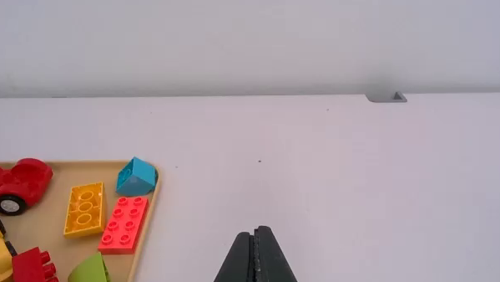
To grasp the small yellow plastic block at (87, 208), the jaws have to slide left.
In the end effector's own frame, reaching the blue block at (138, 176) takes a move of 12.3 cm to the left, 12.7 cm down and 22.2 cm forward.
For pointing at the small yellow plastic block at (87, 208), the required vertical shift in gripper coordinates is down.
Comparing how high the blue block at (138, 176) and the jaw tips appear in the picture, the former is higher.
